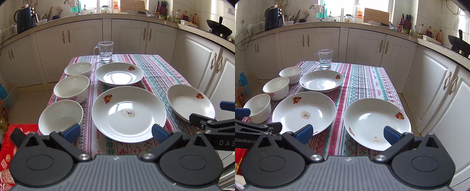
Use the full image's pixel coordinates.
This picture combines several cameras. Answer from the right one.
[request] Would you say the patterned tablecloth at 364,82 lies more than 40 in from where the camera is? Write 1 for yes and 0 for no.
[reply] 0
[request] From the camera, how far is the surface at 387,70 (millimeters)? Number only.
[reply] 1147
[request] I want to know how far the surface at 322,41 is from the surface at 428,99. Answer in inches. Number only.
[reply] 45.7
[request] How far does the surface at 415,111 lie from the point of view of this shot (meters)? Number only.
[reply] 0.955
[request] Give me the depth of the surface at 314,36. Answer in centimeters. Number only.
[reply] 97.4
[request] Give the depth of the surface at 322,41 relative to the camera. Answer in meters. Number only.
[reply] 1.011
